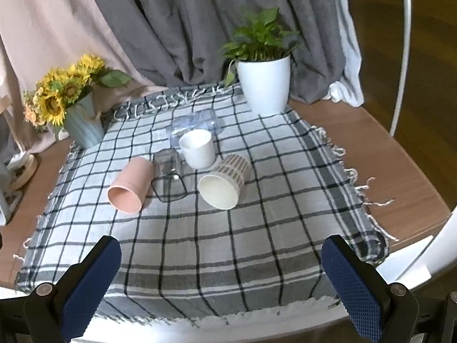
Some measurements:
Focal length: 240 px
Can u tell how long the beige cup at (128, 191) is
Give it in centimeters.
12cm.
